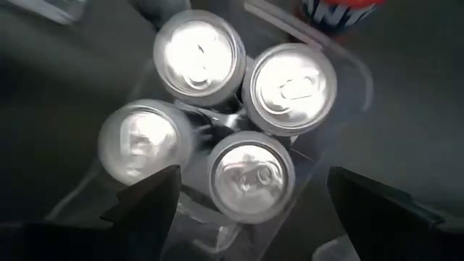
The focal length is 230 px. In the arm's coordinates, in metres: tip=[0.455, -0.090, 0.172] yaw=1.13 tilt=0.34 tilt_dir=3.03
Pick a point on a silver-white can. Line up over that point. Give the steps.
Silver-white can: at (288, 91)
Spot straight below the gripper: (257, 157)
Gap right in the picture ~ 0.020 m
Gap up in the picture ~ 0.044 m
Picture right, in the arm's axes = (cos(yaw), sin(yaw)) = (cos(1.13), sin(1.13)) = (0.427, 0.904)
Picture up, in the arm's axes = (-sin(yaw), cos(yaw)) = (-0.904, 0.427)
Move = gap right * picture right + gap up * picture up = 0.020 * (0.427, 0.904) + 0.044 * (-0.904, 0.427) = (-0.031, 0.037) m
Target = tip + move = (0.455, -0.090) + (-0.031, 0.037) = (0.424, -0.053) m
Distance to move = sqrt((-0.031)**2 + 0.037**2) = 0.048 m
Already lined up (within 0.02 m)? 0.048 >= 0.02, so no
